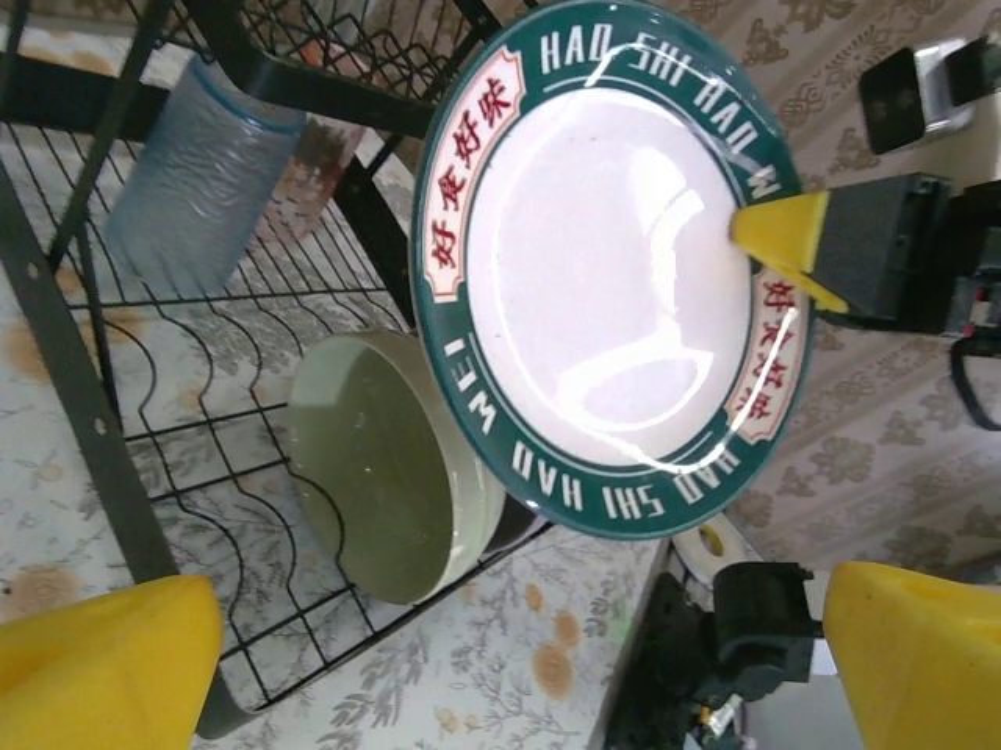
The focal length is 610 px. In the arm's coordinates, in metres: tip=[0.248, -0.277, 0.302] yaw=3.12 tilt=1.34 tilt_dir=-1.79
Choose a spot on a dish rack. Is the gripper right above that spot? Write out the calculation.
Dish rack: pixel (172, 386)
Where the gripper would land: below the image
Gap right in the image ≈ -0.057 m
Gap up in the image ≈ 0.235 m
Image right, in the arm's axes = (cos(yaw), sin(yaw)) = (cos(3.12), sin(3.12)) = (-1.000, 0.022)
Image up, in the arm's axes = (-sin(yaw), cos(yaw)) = (-0.022, -1.000)
Move = gap right · image right + gap up · image up = -0.057 · (-1.000, 0.022) + 0.235 · (-0.022, -1.000) = (0.052, -0.236) m
Target = tip + move = (0.248, -0.277) + (0.052, -0.236) = (0.300, -0.513) m
Length of the move = √(0.052² + (-0.236)²) = 0.242 m
Lined up (within 0.02 m)? 0.242 ≥ 0.02, so no
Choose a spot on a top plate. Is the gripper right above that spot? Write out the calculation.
Top plate: pixel (617, 355)
Where the gripper would land: below the image
Gap right in the image ≈ 0.080 m
Gap up in the image ≈ 0.143 m
Image right, in the arm's axes = (cos(yaw), sin(yaw)) = (cos(3.12), sin(3.12)) = (-1.000, 0.022)
Image up, in the arm's axes = (-sin(yaw), cos(yaw)) = (-0.022, -1.000)
Move = gap right · image right + gap up · image up = 0.080 · (-1.000, 0.022) + 0.143 · (-0.022, -1.000) = (-0.083, -0.141) m
Target = tip + move = (0.248, -0.277) + (-0.083, -0.141) = (0.165, -0.418) m
Length of the move = √((-0.083)² + (-0.141)²) = 0.164 m
Lined up (within 0.02 m)? 0.164 ≥ 0.02, so no
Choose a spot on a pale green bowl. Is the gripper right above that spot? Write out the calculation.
Pale green bowl: pixel (383, 453)
Where the gripper would land: below the image
Gap right in the image ≈ 0.067 m
Gap up in the image ≈ 0.200 m
Image right, in the arm's axes = (cos(yaw), sin(yaw)) = (cos(3.12), sin(3.12)) = (-1.000, 0.022)
Image up, in the arm's axes = (-sin(yaw), cos(yaw)) = (-0.022, -1.000)
Move = gap right · image right + gap up · image up = 0.067 · (-1.000, 0.022) + 0.200 · (-0.022, -1.000) = (-0.071, -0.199) m
Target = tip + move = (0.248, -0.277) + (-0.071, -0.199) = (0.177, -0.476) m
Length of the move = √((-0.071)² + (-0.199)²) = 0.211 m
Lined up (within 0.02 m)? 0.211 ≥ 0.02, so no
